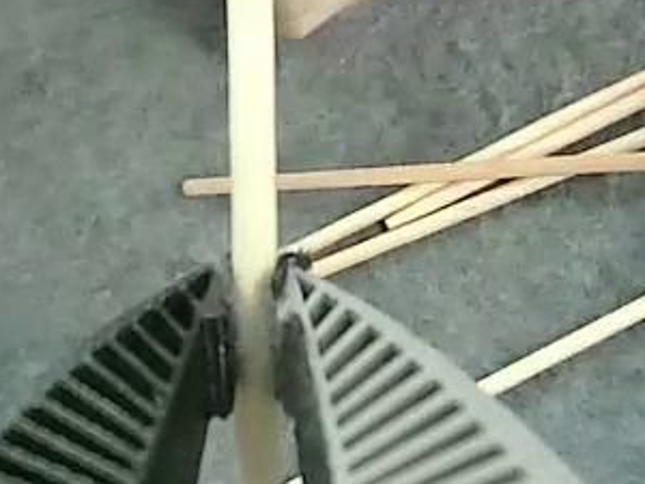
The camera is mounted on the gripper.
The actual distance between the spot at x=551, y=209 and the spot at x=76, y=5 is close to 19.1 cm.
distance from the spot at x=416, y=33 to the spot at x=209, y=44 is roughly 7.4 cm
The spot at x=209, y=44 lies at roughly 34.0 cm from the camera.
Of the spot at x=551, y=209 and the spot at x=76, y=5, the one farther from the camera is the spot at x=76, y=5.
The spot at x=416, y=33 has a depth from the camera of 32.3 cm.
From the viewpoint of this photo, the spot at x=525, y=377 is 28.3 cm away.
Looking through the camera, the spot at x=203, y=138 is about 33.0 cm away.
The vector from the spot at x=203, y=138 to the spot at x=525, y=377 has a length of 13.1 cm.
